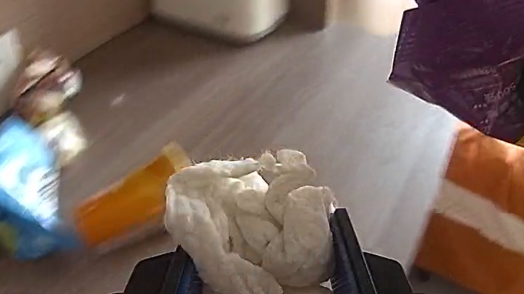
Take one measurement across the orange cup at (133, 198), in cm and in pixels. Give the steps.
Real size ≈ 4.2 cm
Edges: (121, 179), (153, 227)
Size in pixels = √((153 − 121)² + (227 − 179)²) = 58 px
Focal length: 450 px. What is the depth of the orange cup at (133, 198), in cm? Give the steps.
Distance = focal length × real size ÷ size in pixels = 450 × 4.2 ÷ 58 = 32.6 cm
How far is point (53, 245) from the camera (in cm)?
28.6
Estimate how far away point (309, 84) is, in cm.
49.9
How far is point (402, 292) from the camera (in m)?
0.081
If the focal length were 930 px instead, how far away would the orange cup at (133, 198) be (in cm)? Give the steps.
Distance = focal length × real size ÷ size in pixels = 930 × 4.2 ÷ 58 = 67.3 cm
